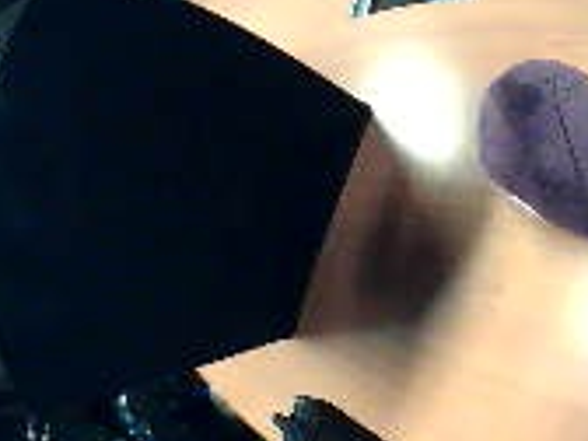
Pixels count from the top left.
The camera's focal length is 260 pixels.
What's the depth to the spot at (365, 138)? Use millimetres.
Roughly 255mm
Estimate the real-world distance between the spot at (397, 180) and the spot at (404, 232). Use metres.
Roughly 0.049m
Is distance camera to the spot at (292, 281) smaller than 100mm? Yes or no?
No
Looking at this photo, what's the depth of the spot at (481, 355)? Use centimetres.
Roughly 14.6cm
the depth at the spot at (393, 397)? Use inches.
Roughly 7.8in
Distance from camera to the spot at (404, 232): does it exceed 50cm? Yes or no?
No
